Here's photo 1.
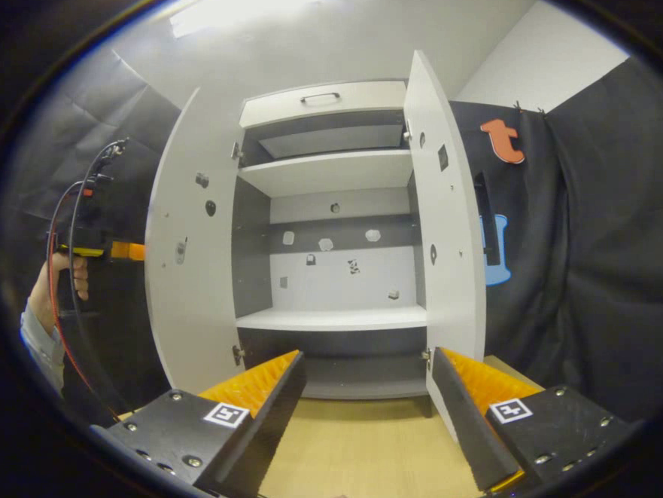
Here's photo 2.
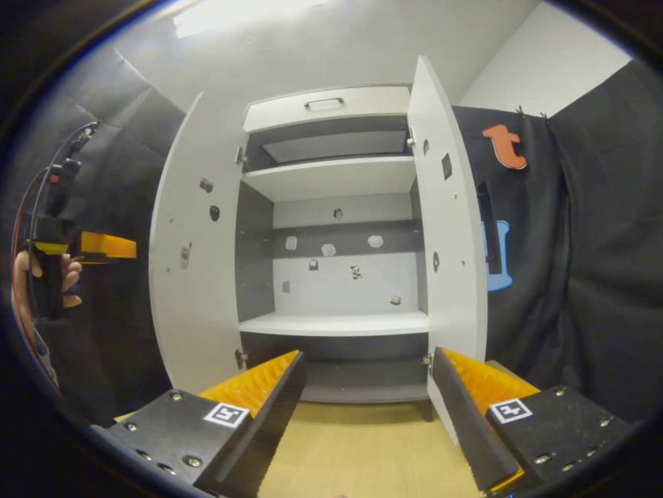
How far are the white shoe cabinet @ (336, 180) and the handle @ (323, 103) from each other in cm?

27.4

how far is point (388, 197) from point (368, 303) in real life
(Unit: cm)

42.2

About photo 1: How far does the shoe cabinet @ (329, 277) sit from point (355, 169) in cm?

41.3

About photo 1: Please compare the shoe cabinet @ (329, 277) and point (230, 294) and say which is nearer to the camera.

point (230, 294)

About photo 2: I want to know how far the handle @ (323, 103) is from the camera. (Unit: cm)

59.0

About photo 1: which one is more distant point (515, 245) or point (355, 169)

point (515, 245)

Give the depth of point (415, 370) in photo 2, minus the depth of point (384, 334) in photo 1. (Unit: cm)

-14.1

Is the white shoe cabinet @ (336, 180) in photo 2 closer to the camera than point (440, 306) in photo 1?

No.

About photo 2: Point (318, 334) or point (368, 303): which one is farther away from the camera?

point (368, 303)

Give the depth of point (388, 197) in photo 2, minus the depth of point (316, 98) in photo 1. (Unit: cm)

22.7

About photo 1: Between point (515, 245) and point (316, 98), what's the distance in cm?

92.8

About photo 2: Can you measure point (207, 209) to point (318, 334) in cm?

39.5

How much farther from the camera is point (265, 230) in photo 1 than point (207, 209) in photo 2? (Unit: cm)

33.4

